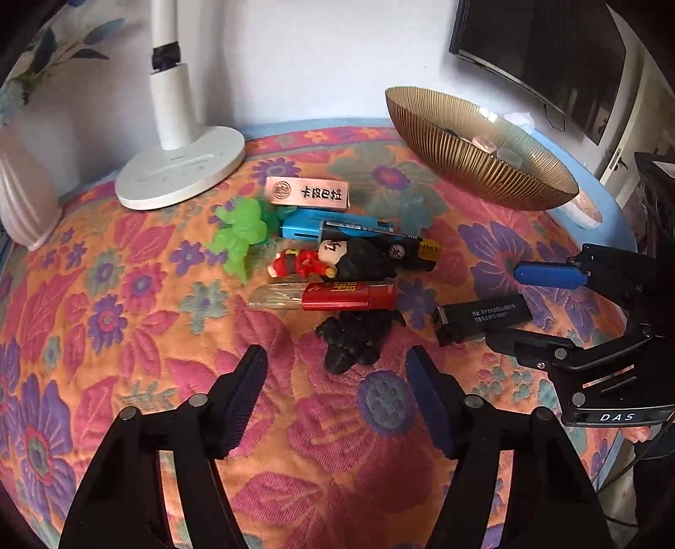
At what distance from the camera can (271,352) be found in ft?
0.43

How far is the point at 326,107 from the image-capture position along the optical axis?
34.3cm

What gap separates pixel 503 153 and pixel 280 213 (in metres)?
0.32

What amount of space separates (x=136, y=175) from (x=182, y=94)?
101 millimetres

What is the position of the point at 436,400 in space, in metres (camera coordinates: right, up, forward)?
(0.035, -0.041, 0.079)

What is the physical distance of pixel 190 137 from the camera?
233 millimetres

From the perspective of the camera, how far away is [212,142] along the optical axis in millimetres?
237

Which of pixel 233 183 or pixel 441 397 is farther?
pixel 233 183

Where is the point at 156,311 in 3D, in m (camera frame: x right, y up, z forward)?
(-0.113, -0.019, 0.136)

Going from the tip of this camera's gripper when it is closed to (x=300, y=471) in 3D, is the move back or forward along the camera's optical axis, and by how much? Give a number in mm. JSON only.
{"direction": "back", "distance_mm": 33}

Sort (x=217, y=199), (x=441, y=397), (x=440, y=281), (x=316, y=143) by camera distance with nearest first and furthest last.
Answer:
(x=441, y=397) < (x=440, y=281) < (x=217, y=199) < (x=316, y=143)

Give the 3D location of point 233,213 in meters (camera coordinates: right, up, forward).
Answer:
(-0.061, 0.041, 0.145)

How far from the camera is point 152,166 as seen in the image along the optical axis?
0.21 m

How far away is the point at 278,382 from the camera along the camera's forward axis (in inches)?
4.84

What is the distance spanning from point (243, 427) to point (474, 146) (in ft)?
0.76

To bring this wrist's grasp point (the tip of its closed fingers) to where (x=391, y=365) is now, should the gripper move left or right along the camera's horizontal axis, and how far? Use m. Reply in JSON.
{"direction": "right", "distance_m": 0.031}

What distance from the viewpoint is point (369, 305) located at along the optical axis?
4.82 inches

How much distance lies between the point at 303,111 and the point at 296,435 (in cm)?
40.9

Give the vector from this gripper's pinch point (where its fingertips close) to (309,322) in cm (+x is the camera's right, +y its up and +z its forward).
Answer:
(-1.4, 1.2, 1.4)

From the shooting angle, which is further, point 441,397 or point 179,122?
point 179,122

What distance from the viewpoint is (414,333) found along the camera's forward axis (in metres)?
0.15

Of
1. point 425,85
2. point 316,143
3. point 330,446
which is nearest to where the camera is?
point 330,446

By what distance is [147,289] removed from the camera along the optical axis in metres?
0.14

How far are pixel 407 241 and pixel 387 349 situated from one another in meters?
0.07

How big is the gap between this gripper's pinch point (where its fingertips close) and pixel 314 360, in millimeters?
12

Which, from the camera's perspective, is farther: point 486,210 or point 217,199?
point 486,210

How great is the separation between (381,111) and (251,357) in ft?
1.46
